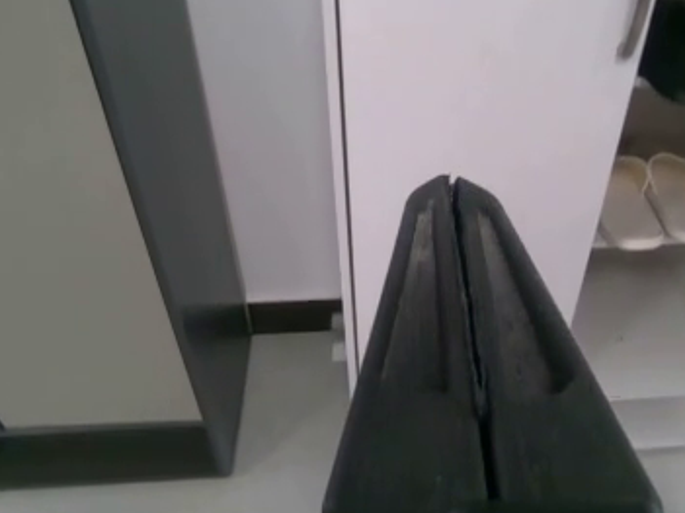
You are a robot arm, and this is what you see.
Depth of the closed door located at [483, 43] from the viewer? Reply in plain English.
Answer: About 42.6 centimetres.
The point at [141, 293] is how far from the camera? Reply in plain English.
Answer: Roughly 59.3 centimetres.
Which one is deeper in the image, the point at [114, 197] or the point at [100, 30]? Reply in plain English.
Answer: The point at [114, 197], it's more distant.
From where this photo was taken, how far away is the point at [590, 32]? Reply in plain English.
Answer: Approximately 42.1 centimetres.
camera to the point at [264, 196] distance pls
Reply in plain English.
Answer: The point at [264, 196] sits about 82.0 centimetres away.
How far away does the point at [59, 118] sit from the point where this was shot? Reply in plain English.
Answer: Around 47.5 centimetres.
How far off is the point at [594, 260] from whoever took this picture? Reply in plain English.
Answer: The depth is 84.8 centimetres.
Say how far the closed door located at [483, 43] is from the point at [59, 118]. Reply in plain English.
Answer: The distance is about 30.7 centimetres.
